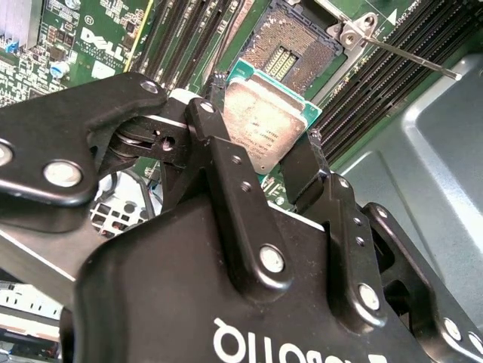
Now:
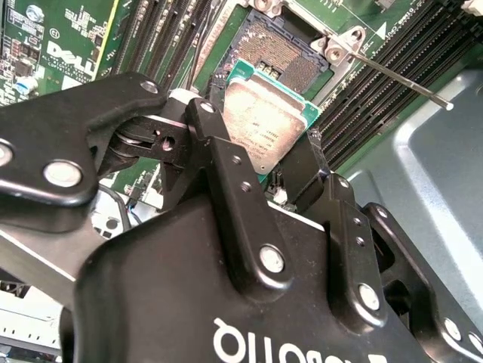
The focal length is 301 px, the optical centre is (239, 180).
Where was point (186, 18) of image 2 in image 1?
[213, 5]
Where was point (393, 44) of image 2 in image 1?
[403, 30]
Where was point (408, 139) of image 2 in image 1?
[415, 119]
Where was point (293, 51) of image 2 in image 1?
[310, 36]
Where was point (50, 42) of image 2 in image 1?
[84, 28]
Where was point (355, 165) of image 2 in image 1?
[365, 146]
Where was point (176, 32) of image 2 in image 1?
[203, 18]
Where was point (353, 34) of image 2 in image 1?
[366, 20]
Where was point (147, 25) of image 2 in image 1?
[176, 12]
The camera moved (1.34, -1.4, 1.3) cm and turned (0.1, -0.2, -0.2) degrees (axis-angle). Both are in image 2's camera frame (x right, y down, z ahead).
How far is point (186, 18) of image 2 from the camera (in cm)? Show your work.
Match in image 1: (213, 5)
Lens distortion: small
With the camera's turn undone = (213, 5) rotated by (-0.1, 0.2, 0.2) degrees = (215, 6)
Disparity in x = 215 - 186 = 29 px
Pixels from centre = 215 - 239 = -24 px
Depth = (focal length * move right - pixels from centre * move ahead) / disparity = (301 * 1.34 - (-24) * 1.3) / 29 = (403.34 - (-31.2)) / 29 = 434.54 / 29 = 15.0 cm
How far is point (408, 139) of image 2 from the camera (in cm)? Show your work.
Match in image 1: (415, 119)
Lens distortion: small
With the camera's turn undone = (415, 119) rotated by (-0.1, 0.2, 0.2) degrees = (417, 120)
Disparity in y = 120 - 139 = -19 px
Pixels from centre = 120 - 180 = -60 px
Depth = (focal length * move down - pixels from centre * move ahead) / disparity = (301 * (-1.4) - (-60) * 1.3) / (-19) = (-421.4 - (-78)) / (-19) = -343.4 / (-19) = 18.1 cm
